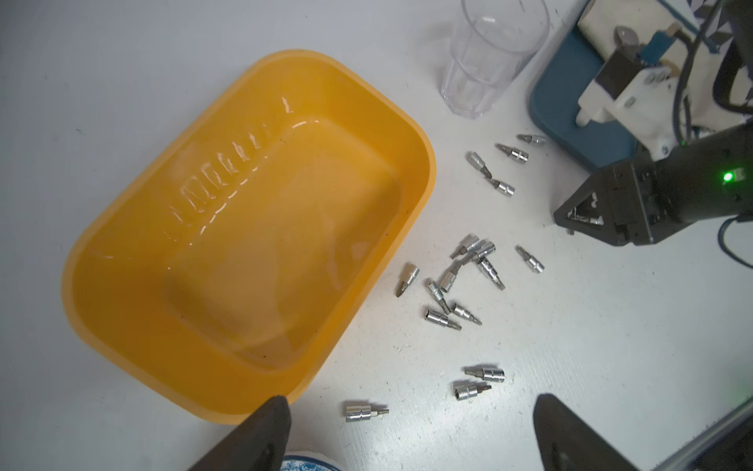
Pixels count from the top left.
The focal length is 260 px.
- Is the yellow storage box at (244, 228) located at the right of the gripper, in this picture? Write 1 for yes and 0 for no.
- 0
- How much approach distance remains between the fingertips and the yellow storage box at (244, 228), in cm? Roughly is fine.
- 16 cm more.
